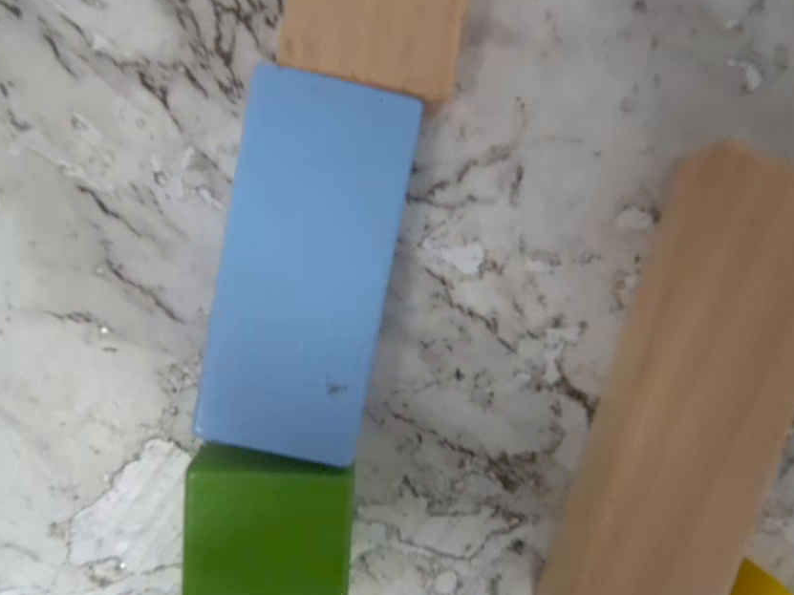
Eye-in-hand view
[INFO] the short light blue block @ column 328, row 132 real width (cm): 2.8
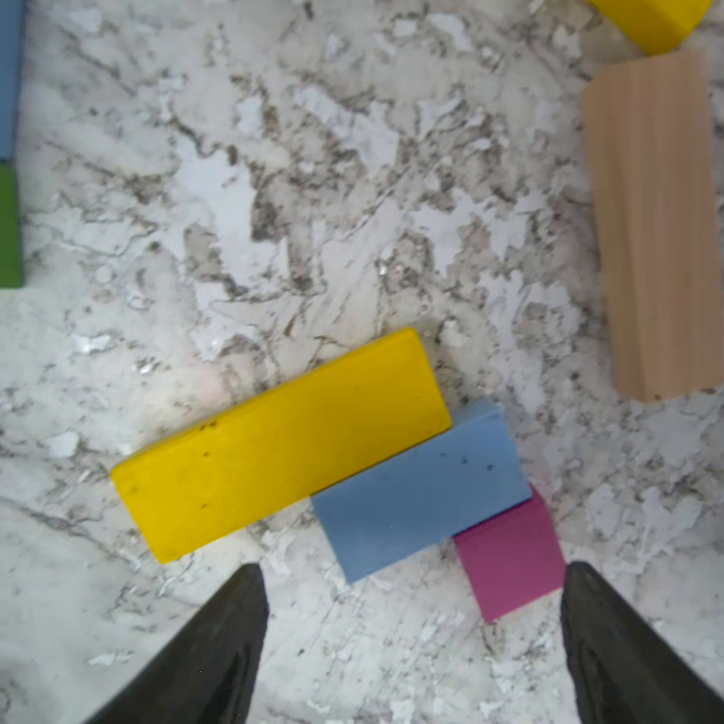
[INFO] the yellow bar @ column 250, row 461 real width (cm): 3.0
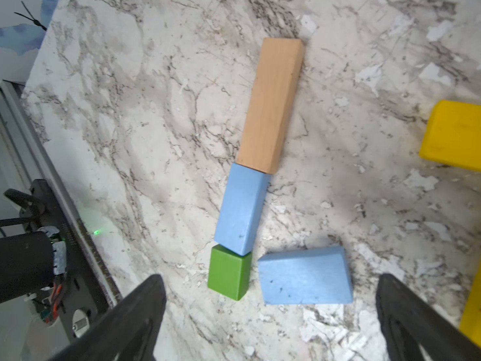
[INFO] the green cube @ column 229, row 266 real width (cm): 3.2
